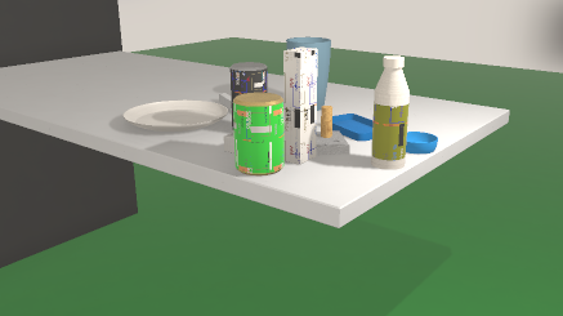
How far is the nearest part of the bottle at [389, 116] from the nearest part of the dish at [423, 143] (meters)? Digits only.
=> 0.039
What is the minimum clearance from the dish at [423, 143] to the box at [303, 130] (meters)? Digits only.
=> 0.144
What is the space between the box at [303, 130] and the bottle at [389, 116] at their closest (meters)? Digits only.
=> 0.089
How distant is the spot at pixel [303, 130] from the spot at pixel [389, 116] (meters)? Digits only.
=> 0.133
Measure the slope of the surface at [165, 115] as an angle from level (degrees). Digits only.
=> 2
